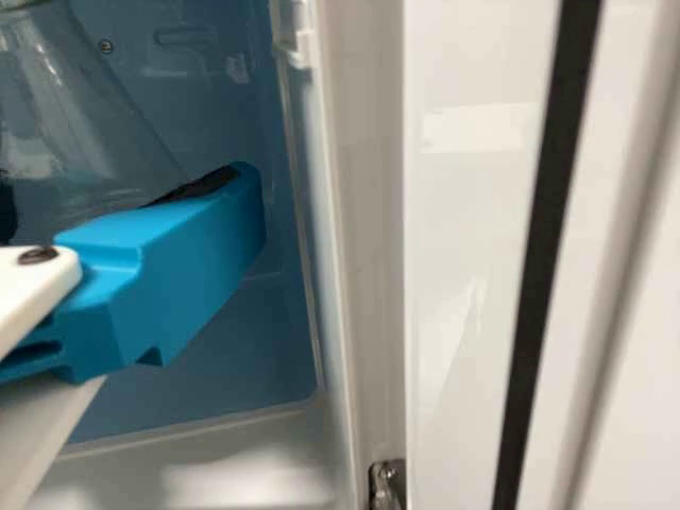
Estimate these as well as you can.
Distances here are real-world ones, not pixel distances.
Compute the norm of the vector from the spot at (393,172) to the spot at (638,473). Measured point to point, the spot at (393,172) and the spot at (638,473) are 63 millimeters apart.
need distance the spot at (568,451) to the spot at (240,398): The segment joining the spot at (568,451) and the spot at (240,398) has a length of 177 millimeters.
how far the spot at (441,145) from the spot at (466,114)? The distance separating the spot at (441,145) and the spot at (466,114) is roughly 8 millimeters.
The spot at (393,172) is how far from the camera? From the lens, the spot at (393,172) is about 93 millimeters away.
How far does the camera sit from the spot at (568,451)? From the lens, the spot at (568,451) is about 74 millimeters away.
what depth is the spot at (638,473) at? The distance between the lens and the spot at (638,473) is 66 millimeters.
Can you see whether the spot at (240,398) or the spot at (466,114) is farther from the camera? Of the spot at (240,398) and the spot at (466,114), the camera is farther from the spot at (240,398).
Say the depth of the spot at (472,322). From where the picture was taken, the spot at (472,322) is about 83 millimeters away.
